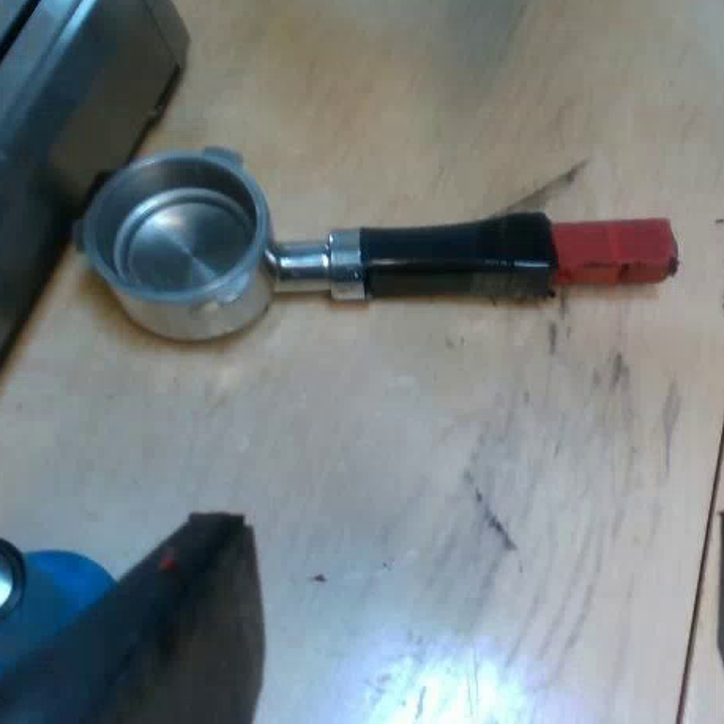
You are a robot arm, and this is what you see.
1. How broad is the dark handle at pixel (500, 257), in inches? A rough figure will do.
1 in
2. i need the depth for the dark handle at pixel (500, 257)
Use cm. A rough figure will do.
35 cm
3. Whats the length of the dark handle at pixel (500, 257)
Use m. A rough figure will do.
0.07 m
